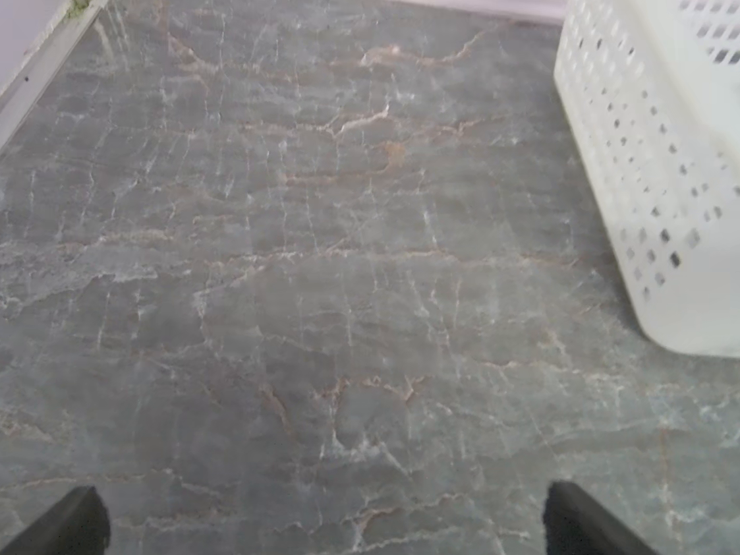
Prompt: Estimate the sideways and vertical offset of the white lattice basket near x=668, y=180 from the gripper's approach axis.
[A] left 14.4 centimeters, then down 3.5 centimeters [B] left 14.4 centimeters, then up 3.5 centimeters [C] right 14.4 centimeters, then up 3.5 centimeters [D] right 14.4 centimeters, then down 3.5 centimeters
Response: C

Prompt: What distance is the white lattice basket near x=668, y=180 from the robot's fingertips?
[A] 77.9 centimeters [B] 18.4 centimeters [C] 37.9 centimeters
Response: B

